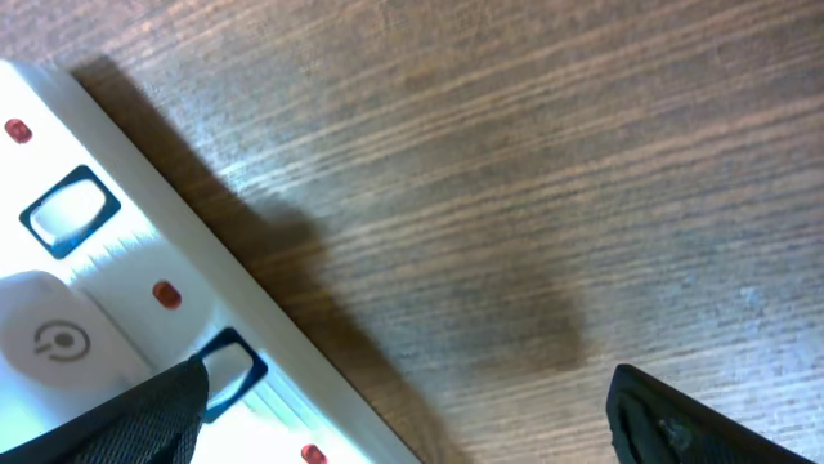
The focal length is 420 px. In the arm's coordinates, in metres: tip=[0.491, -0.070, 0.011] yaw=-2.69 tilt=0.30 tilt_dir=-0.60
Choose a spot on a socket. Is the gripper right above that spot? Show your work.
Socket: pixel (117, 272)
Where the gripper would land: (418, 346)
Offset right in the picture ~ -0.071 m
Offset up in the picture ~ 0.022 m
Picture right, in the arm's axes = (cos(yaw), sin(yaw)) = (cos(-2.69), sin(-2.69)) = (-0.900, -0.436)
Picture up, in the arm's axes = (-sin(yaw), cos(yaw)) = (0.436, -0.900)
Move = offset right * picture right + offset up * picture up = -0.071 * (-0.900, -0.436) + 0.022 * (0.436, -0.900) = (0.073, 0.011) m
Target = tip + move = (0.491, -0.070) + (0.073, 0.011) = (0.564, -0.059) m
Distance to move = sqrt(0.073**2 + 0.011**2) = 0.074 m
Lined up (within 0.02 m)? 0.074 >= 0.02, so no
